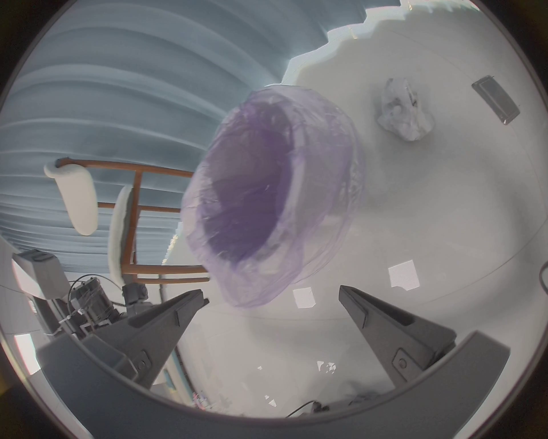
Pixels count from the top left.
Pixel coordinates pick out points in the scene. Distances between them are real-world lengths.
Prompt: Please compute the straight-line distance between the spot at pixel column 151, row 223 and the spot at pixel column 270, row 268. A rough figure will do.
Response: ~54 inches

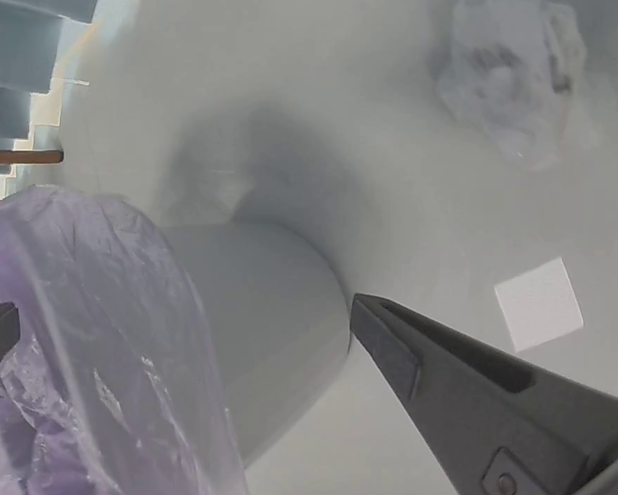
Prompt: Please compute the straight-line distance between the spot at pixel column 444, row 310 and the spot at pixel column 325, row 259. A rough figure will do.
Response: ~4 inches

